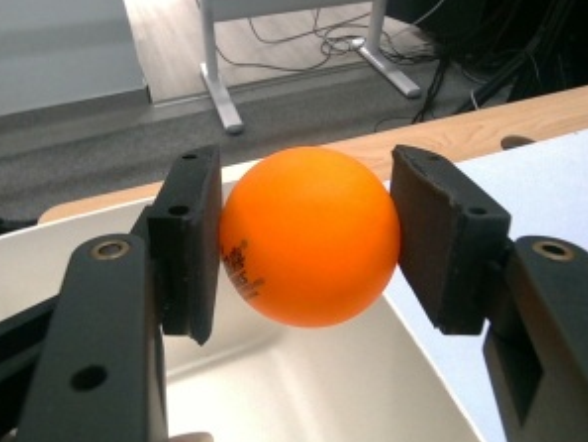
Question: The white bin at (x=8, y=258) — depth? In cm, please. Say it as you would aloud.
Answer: Twenty centimetres.

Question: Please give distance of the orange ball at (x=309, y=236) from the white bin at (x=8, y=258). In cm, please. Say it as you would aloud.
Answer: Seventeen centimetres.

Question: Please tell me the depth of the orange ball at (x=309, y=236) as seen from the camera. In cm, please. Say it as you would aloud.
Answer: Ten centimetres.

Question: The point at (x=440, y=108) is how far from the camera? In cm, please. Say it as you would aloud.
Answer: One hundred eighty-one centimetres.

